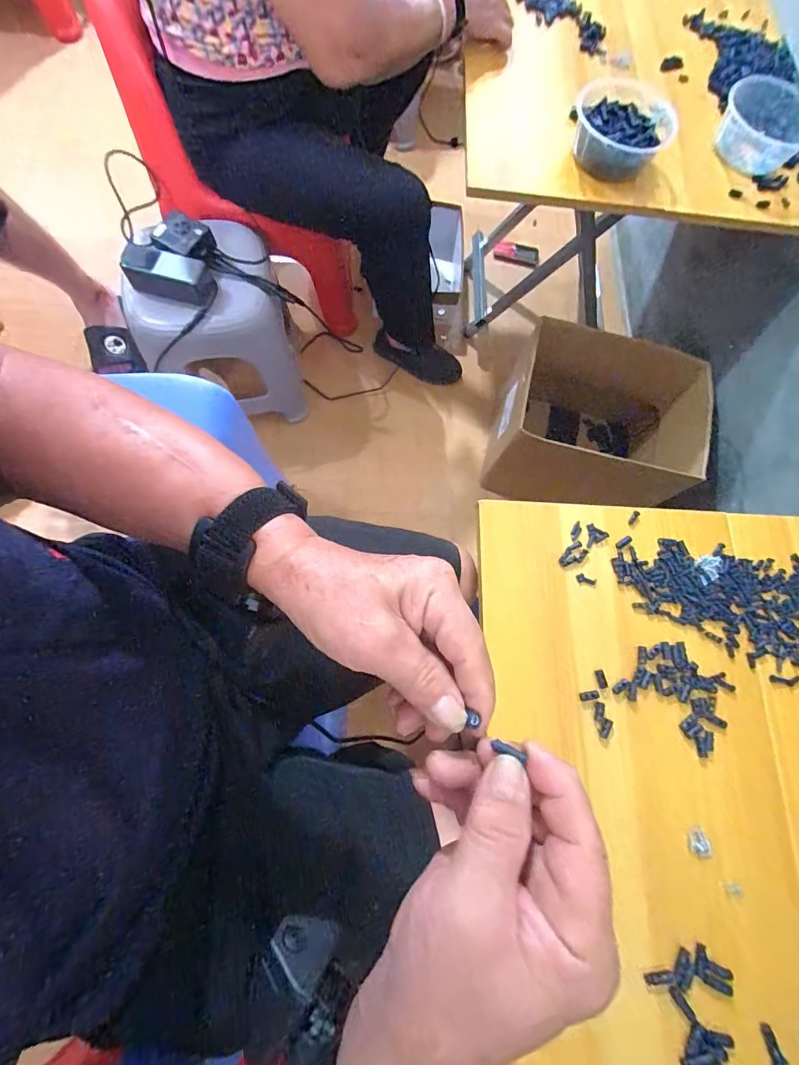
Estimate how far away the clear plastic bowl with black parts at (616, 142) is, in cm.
64.4
